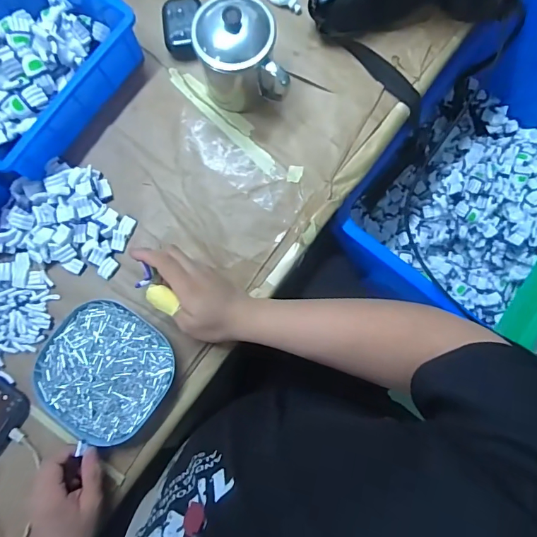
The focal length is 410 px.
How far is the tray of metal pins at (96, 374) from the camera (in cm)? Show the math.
Endpoints: (146, 320), (63, 427)
Physical size ≈ 15.6 cm
Size in the image = √((146 − 63)² + (427 − 320)²) = 135 px
Distance from the camera = focal length × physical size ÷ size in the image = 410 × 15.6 ÷ 135 = 47.4 cm
